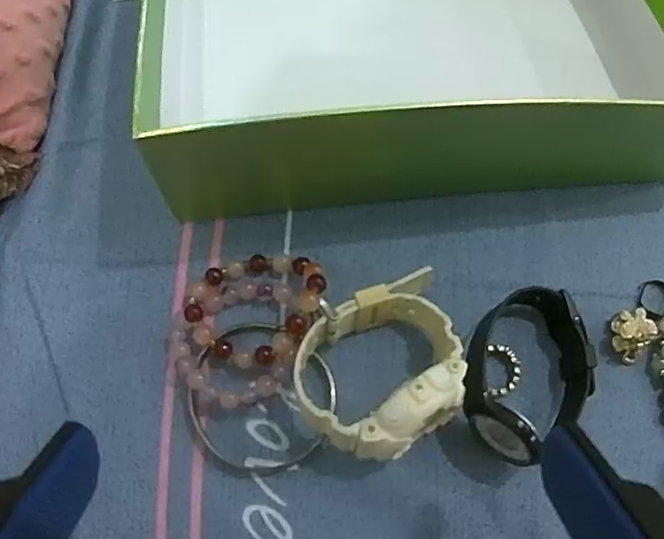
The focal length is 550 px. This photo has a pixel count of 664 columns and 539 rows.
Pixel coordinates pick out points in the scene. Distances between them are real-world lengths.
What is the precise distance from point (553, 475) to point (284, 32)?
257mm

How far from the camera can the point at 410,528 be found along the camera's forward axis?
7.84 inches

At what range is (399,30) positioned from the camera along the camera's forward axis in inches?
11.13

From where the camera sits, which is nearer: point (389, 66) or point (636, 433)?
point (636, 433)

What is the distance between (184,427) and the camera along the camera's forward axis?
0.210m

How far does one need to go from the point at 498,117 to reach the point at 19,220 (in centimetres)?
22.1

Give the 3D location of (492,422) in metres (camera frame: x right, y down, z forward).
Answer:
(0.061, 0.057, 0.193)

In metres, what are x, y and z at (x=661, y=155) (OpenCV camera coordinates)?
(0.162, -0.056, 0.229)

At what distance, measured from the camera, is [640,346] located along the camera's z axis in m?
0.218

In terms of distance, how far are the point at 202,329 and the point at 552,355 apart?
151mm

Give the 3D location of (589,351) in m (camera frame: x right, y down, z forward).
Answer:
(0.107, 0.034, 0.206)

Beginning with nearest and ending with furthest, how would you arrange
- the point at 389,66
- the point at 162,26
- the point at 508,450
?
the point at 508,450 < the point at 162,26 < the point at 389,66

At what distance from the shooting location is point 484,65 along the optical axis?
27.7 cm

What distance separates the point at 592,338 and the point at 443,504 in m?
0.101

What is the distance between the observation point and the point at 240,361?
0.700 feet

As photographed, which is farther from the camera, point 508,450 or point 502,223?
point 502,223

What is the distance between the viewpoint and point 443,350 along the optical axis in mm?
209

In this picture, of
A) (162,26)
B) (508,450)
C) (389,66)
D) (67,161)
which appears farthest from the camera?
(389,66)

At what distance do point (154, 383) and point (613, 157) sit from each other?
228mm

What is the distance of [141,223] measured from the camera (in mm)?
240

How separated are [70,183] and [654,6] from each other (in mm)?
336

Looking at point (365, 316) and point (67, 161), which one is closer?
point (365, 316)

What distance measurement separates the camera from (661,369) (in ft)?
0.718
